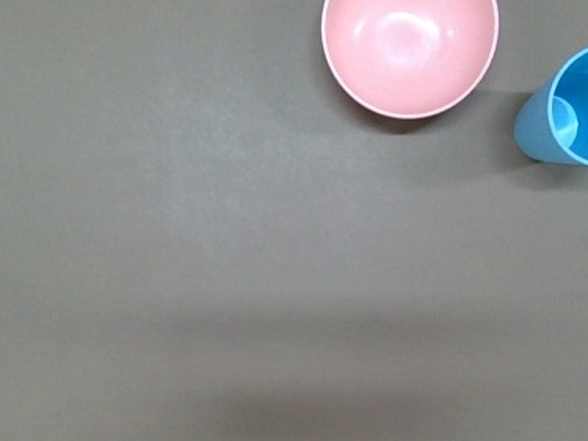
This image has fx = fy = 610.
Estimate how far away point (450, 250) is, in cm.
53.9
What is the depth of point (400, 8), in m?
0.49
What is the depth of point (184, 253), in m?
0.54
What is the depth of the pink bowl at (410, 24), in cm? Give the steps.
Physical size ≈ 13.7 cm
Edges: (320, 26), (499, 26)
Apparent size = 499 − 320 = 179 px
Depth = focal length × physical size / apparent size = 610 × 13.7 / 179 = 46.7 cm
